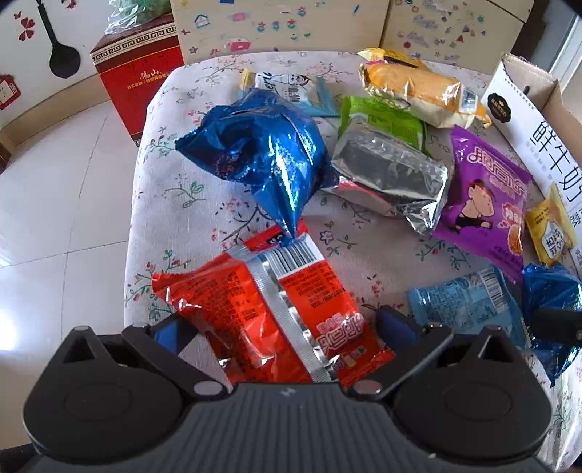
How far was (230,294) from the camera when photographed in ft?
0.386

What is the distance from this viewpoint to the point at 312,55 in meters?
0.282

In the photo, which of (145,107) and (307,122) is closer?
(307,122)

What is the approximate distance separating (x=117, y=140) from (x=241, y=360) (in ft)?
2.421

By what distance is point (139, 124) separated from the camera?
1.691 feet

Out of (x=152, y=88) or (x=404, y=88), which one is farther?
(x=152, y=88)

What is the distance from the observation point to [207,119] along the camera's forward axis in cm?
12.8

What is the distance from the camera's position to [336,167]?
0.157m

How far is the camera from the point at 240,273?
0.408 feet

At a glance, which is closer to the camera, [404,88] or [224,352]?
[224,352]

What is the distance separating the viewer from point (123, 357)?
78 millimetres

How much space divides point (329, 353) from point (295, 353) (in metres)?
0.016

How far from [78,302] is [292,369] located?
1.751 ft

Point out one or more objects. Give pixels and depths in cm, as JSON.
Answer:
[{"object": "red carton", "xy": [138, 72], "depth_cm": 39.8}, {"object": "red snack packet", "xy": [268, 312], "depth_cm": 11.8}]

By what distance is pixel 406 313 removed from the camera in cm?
14.7

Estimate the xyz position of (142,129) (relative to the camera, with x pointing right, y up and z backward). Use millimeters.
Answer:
(-343, 270, -532)

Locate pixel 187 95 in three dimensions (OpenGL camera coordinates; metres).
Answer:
(-0.105, 0.155, -0.238)

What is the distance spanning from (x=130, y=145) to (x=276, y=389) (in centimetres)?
72.0
